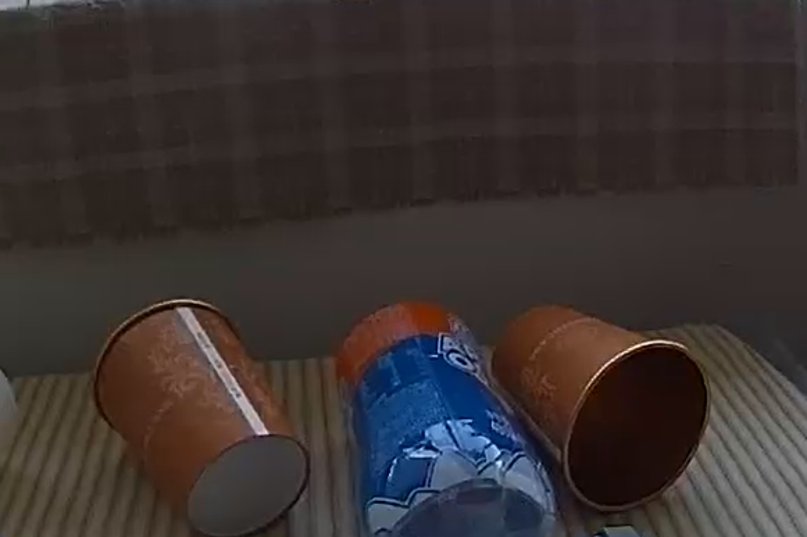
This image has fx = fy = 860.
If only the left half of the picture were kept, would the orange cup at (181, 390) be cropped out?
No

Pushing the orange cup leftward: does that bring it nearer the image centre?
No

